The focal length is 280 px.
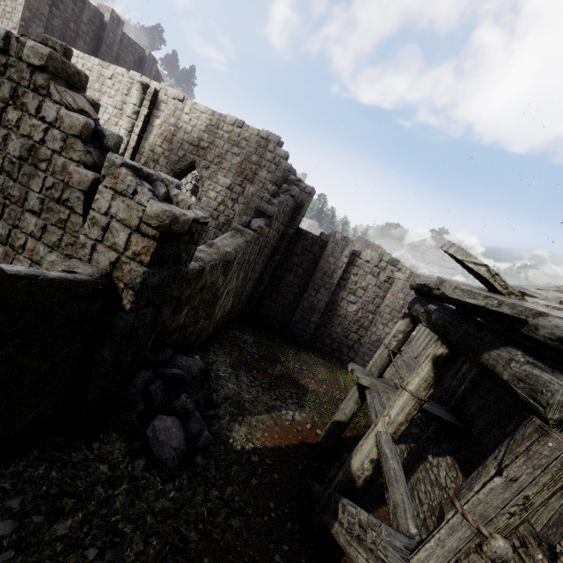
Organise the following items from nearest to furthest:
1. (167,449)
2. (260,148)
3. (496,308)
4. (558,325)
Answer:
(558,325)
(496,308)
(167,449)
(260,148)

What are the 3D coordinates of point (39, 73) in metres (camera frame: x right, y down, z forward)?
(-4.32, -3.71, 5.02)

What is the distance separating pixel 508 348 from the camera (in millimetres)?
3133

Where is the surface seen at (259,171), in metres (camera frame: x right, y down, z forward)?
(-1.08, -5.48, 14.09)

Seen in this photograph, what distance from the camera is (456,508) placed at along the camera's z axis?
2529 mm

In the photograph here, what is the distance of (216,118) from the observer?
14.3 metres

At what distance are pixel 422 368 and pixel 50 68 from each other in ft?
26.9

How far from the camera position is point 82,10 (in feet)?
62.4

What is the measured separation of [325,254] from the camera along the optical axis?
14695 mm

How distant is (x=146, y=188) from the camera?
4.62 metres

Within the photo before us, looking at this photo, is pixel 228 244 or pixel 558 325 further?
pixel 228 244

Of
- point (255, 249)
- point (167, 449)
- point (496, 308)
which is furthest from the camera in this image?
point (255, 249)

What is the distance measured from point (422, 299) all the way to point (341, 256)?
340 inches

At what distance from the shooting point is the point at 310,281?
15180mm

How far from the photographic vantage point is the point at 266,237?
11.7 m

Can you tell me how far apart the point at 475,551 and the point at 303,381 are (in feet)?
30.1

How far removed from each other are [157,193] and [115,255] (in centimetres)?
128

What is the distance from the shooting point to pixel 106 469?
15.6 ft

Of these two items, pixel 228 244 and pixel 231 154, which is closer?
pixel 228 244

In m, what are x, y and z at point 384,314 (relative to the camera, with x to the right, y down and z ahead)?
(5.64, 1.80, 15.36)

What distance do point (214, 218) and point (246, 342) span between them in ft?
22.4

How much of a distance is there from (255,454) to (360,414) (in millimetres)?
5671

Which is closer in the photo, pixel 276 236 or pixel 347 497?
pixel 347 497
